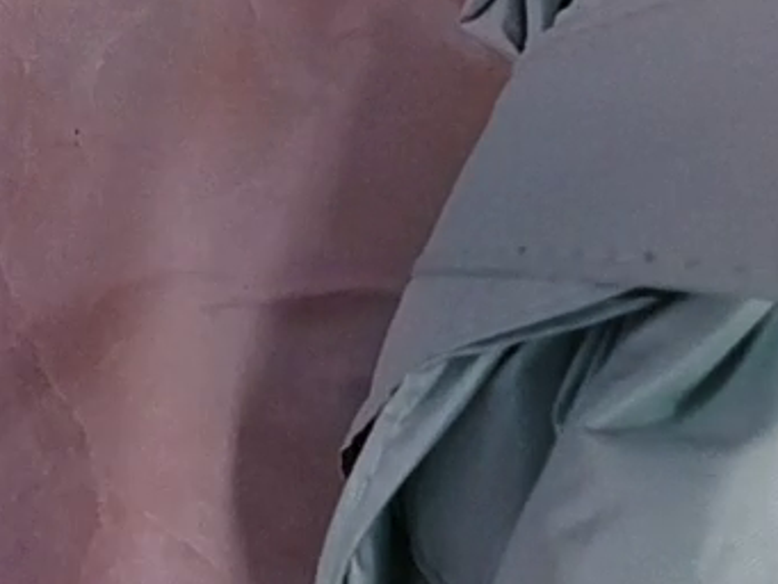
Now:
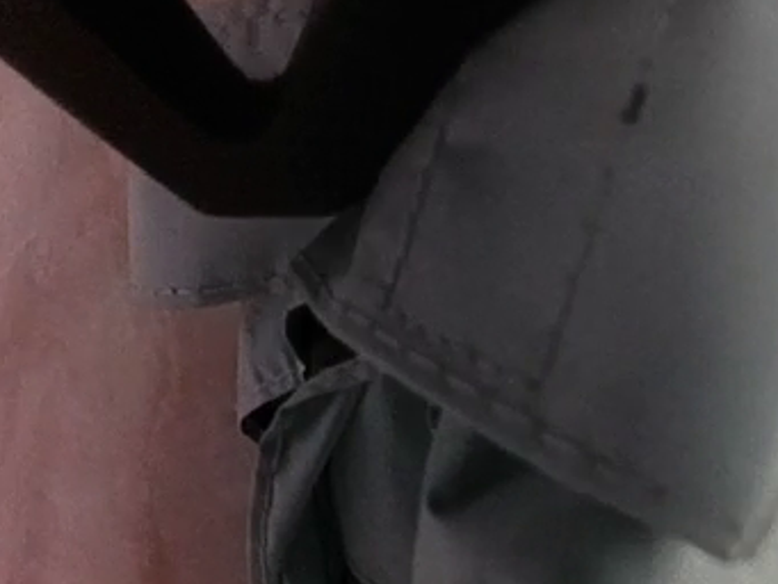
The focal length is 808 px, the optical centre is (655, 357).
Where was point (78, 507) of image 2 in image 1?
out of view
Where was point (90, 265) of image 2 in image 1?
out of view
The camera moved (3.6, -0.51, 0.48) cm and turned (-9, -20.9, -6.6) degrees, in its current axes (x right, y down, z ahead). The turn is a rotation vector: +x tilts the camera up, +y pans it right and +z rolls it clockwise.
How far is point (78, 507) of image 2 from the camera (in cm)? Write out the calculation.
Match in image 1: out of view, so can't triangulate
Estimated depth ~ 11.6 cm
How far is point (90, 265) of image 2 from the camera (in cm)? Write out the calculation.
Match in image 1: out of view, so can't triangulate
Estimated depth ~ 11.5 cm
